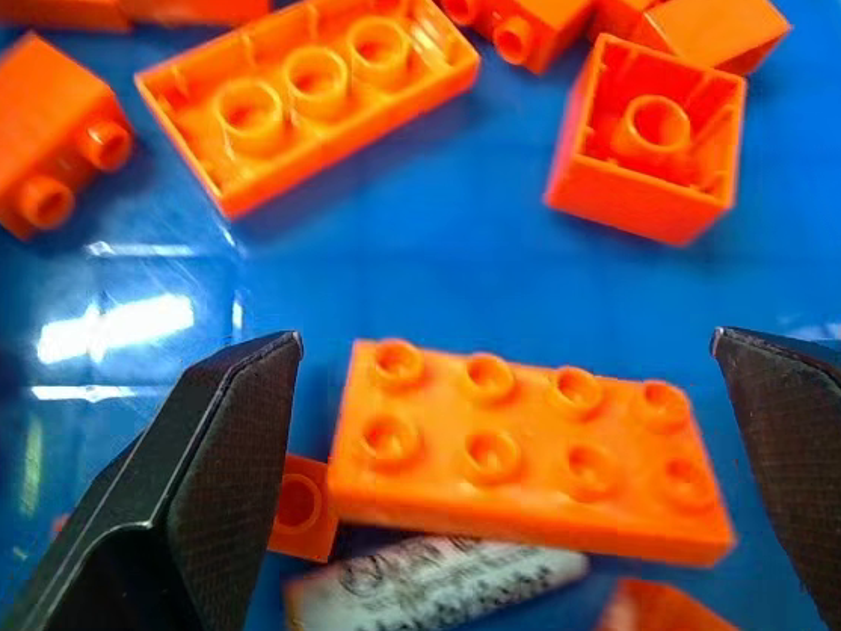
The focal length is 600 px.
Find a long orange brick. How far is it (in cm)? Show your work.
Pixel: (529, 452)
Edge pixels: (338, 426), (715, 475)
Span in pixels = sqrt((715 - 338)**2 + (475 - 426)**2) = 380 px
Actual span ~ 5.9 cm
Distance = focal length * actual span / span in pixels = 600 * 5.9 / 380 = 9.3 cm
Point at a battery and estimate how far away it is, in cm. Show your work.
Pixel: (434, 597)
Edge pixels: (289, 627), (545, 546)
Span in pixels = sqrt((545 - 289)**2 + (627 - 546)**2) = 269 px
Actual span ~ 4.2 cm
Distance = focal length * actual span / span in pixels = 600 * 4.2 / 269 = 9.4 cm
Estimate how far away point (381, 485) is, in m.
0.087
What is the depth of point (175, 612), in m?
0.063
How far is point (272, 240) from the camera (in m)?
0.119
